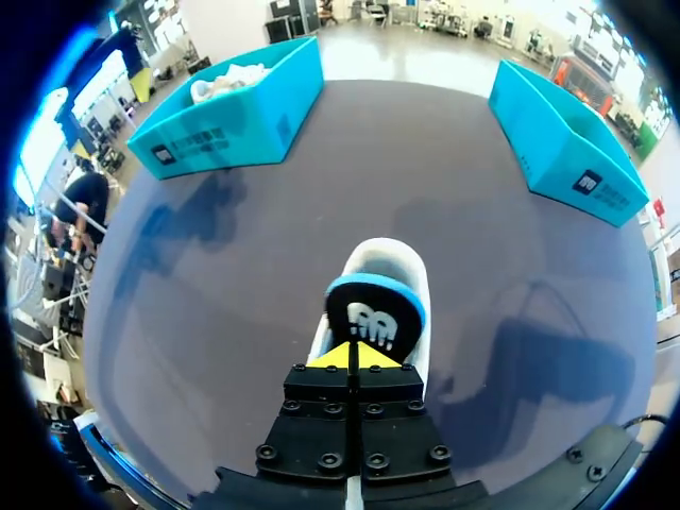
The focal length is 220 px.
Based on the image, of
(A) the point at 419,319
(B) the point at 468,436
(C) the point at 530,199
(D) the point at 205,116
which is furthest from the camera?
(C) the point at 530,199

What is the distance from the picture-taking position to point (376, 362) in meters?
0.092

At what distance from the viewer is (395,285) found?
0.097m

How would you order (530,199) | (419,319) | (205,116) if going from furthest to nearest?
(530,199) > (205,116) > (419,319)

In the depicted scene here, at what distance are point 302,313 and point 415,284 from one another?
14.8 cm

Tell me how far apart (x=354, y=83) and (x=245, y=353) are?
579mm

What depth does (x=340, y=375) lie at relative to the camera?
81 mm

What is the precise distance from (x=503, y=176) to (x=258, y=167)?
0.397 metres

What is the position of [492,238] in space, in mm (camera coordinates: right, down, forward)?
(177, -29, 248)

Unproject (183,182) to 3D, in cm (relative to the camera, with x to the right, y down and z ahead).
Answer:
(-34.5, -15.9, 33.1)

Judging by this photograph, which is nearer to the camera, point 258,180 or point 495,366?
point 495,366

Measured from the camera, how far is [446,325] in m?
0.216

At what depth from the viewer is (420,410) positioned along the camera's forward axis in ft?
0.205

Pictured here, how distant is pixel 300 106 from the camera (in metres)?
0.322

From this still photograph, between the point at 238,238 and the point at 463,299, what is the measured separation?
0.289 metres

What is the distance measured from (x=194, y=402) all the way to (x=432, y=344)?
0.997ft

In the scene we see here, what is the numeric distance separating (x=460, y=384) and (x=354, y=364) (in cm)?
17.1

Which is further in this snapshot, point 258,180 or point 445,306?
point 258,180

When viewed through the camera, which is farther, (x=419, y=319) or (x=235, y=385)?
(x=235, y=385)

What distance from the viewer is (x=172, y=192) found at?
0.325m

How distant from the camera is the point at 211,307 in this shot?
237 millimetres

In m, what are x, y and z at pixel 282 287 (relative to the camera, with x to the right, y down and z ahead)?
(-0.082, 0.029, 0.242)

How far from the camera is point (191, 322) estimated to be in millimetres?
231
